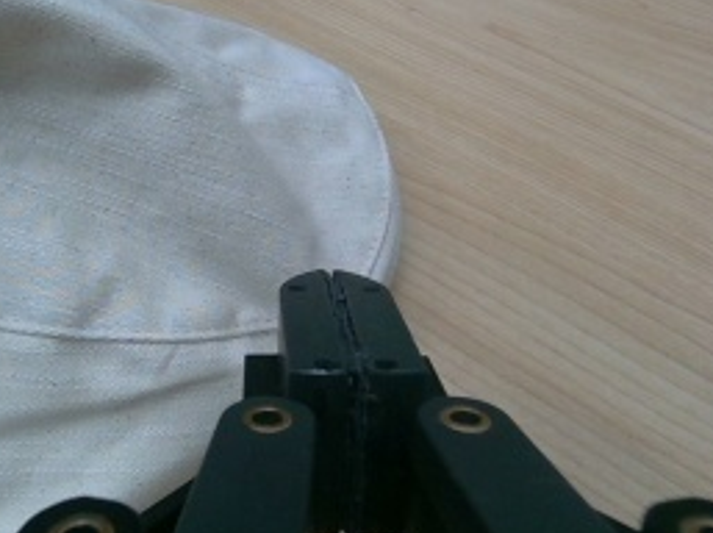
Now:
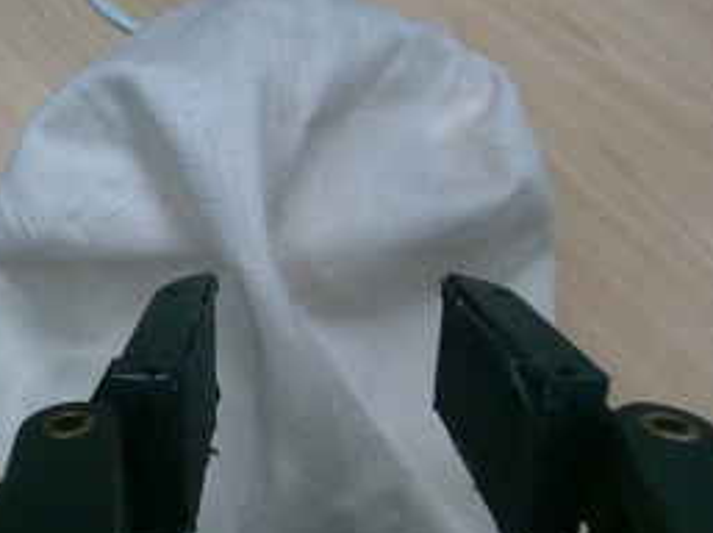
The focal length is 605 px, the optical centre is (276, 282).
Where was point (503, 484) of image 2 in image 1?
on the gripper
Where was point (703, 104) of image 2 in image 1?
out of view
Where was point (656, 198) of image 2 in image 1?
[555, 58]
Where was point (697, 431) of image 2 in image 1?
on the gripper
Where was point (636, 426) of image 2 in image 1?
on the gripper
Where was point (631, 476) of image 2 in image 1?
on the gripper
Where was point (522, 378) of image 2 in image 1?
on the gripper
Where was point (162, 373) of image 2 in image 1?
on the gripper
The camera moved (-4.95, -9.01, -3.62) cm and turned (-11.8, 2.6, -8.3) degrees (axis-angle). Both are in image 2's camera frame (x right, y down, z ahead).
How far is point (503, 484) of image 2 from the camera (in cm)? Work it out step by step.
In image 1: it moves with the camera, so can't triangulate
Depth by eye ≈ 7.9 cm
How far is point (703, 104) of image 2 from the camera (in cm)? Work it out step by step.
In image 1: out of view, so can't triangulate
Depth by eye ≈ 29.8 cm
